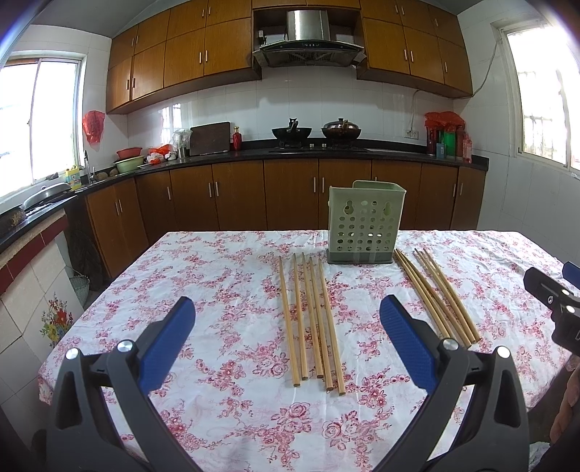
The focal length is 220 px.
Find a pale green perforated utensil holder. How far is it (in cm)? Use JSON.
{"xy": [365, 212], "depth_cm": 35.3}
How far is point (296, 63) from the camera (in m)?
1.525
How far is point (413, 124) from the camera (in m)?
1.720
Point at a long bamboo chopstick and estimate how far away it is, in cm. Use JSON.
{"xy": [323, 279], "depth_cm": 34.9}
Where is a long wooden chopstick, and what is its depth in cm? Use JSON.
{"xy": [317, 297], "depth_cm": 30.9}
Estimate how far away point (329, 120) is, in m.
1.790
